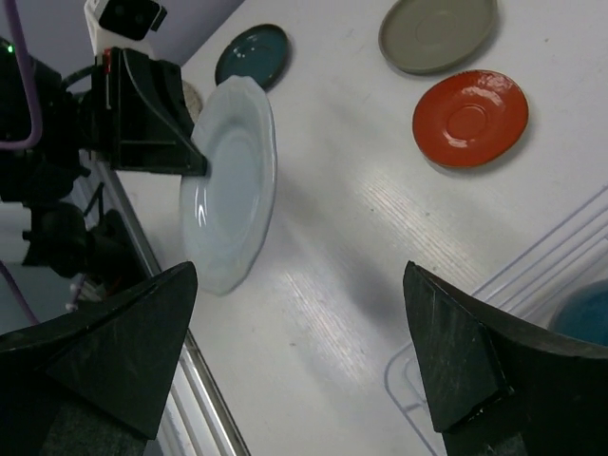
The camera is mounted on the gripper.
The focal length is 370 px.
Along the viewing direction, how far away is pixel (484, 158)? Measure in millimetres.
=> I'd say 386 millimetres.
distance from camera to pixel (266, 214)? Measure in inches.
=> Roughly 8.2 inches.
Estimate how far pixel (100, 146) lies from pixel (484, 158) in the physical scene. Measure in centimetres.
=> roughly 36.4 centimetres
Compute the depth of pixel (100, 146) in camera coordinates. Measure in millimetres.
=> 311 millimetres, roughly.
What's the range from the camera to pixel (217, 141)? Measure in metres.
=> Close to 0.285 metres.
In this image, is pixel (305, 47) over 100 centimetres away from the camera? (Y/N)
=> N.
